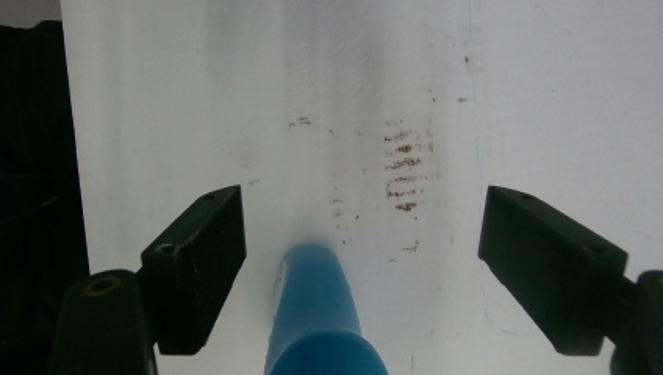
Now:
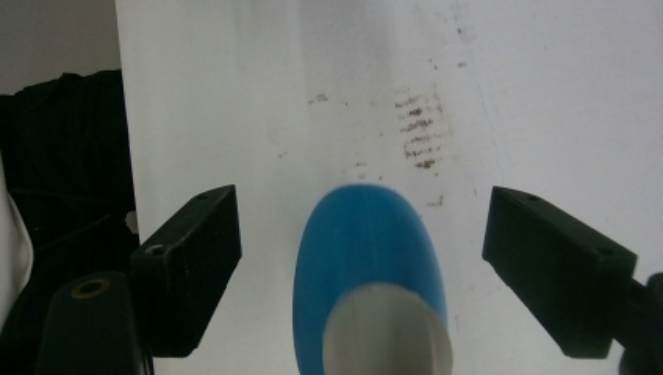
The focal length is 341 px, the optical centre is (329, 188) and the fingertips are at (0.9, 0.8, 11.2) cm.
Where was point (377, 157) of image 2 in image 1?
[357, 194]
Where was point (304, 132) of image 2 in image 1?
[280, 158]
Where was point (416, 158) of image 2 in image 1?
[398, 199]
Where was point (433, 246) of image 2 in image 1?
[403, 290]
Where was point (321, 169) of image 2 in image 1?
[295, 202]
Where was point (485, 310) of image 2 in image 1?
[441, 353]
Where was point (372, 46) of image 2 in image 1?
[368, 65]
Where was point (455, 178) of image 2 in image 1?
[434, 224]
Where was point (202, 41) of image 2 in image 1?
[167, 34]
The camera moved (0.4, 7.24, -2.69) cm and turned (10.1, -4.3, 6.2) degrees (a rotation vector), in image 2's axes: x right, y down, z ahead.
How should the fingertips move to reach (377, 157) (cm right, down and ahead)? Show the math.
Same point in image 1: (357, 194)
Lens distortion: small
Without the rotation = (357, 194) rotated by (-10.1, 4.3, -6.2) degrees = (388, 251)
Disparity in y = 251 - 157 = 94 px
Pixels from centre = 251 - 188 = 63 px
Depth = (focal length * move down - pixels from centre * move ahead) / disparity = (341 * 7.24 - 63 * (-2.69)) / 94 = (2468.84 - (-169.47)) / 94 = 2638.31 / 94 = 28.1 cm
Right of the camera = (x - centre x) * depth / focal length = (377 - 329) * 28.1 / 341 = 4.0 cm
Down from the camera = (y - centre y) * depth / focal length = (157 - 188) * 28.1 / 341 = -2.6 cm
From the fingertips = (right, down, depth) - fingertips = (4.0, -2.6, 28.1) - (0.9, 0.8, 11.2) = (3.1, -3.4, 16.9) cm
Between the fingers? no
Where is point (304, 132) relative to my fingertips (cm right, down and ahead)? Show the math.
Same point in image 1: (280, 158)
Lens distortion: small
Without the rotation = (280, 158) rotated by (-10.1, 4.3, -6.2) degrees = (306, 222)
Disparity in y = 222 - 132 = 90 px
Pixels from centre = 222 - 188 = 34 px
Depth = (focal length * move down - pixels from centre * move ahead) / disparity = (341 * 7.24 - 34 * (-2.69)) / 90 = (2468.84 - (-91.46)) / 90 = 2560.3 / 90 = 28.4 cm
Right of the camera = (x - centre x) * depth / focal length = (304 - 329) * 28.4 / 341 = -2.1 cm
Down from the camera = (y - centre y) * depth / focal length = (132 - 188) * 28.4 / 341 = -4.7 cm
From the fingertips = (right, down, depth) - fingertips = (-2.1, -4.7, 28.4) - (0.9, 0.8, 11.2) = (-3.0, -5.5, 17.2) cm
Between the fingers? no
